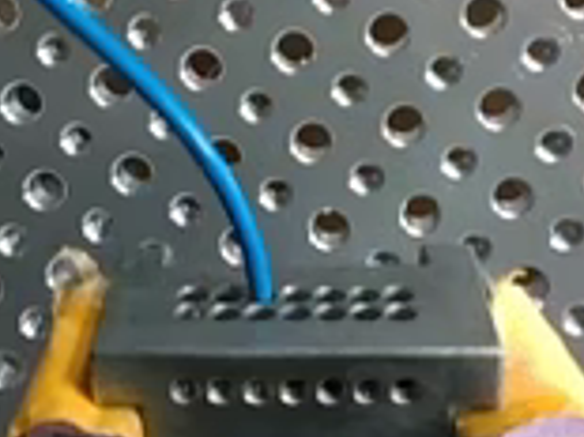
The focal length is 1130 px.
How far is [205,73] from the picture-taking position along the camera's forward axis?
9.67 inches

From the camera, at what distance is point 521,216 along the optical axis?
247 millimetres

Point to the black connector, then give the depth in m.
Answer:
[303,386], 0.119 m

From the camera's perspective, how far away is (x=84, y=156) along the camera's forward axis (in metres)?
0.247

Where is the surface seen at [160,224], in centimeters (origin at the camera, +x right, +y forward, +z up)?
(-2.9, 25.1, -0.1)

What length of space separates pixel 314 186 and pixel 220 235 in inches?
0.94

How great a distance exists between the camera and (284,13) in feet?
0.772

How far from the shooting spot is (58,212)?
251 mm

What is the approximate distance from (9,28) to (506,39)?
105 mm

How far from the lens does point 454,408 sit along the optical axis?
11.9cm

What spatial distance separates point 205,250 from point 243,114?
0.032 metres

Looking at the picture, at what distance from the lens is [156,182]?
248 mm

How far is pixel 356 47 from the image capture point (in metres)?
0.237

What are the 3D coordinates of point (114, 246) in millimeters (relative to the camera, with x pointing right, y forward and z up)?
(-40, 253, -6)

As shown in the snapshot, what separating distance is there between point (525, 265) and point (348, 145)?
0.158 ft
